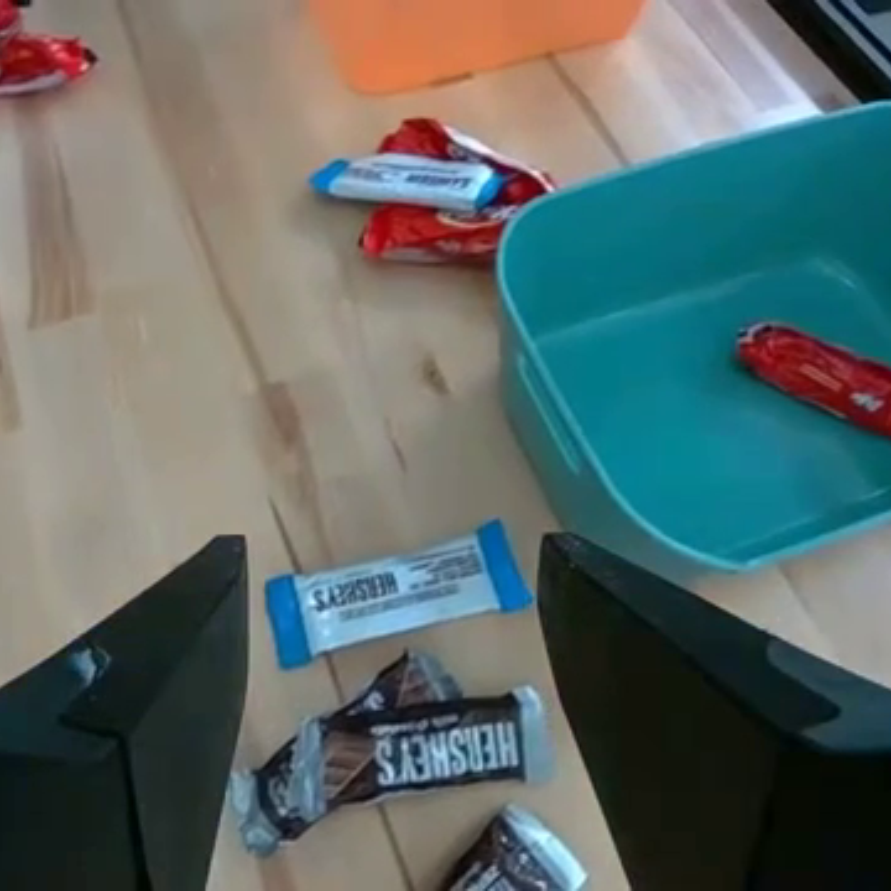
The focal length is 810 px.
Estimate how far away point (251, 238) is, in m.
0.381
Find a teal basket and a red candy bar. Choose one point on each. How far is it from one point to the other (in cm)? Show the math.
Teal basket: at (857, 226), depth ≈ 34.4 cm
Red candy bar: at (865, 392), depth ≈ 31.8 cm
Difference across the image ≈ 7.4 cm
Depth difference = 34.4 − 31.8 = 2.6 cm
Total distance = √(difference across the image² + depth difference²) = √(7.4² + 2.6²) = 7.8 cm
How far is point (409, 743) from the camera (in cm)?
26.3
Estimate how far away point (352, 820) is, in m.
0.270
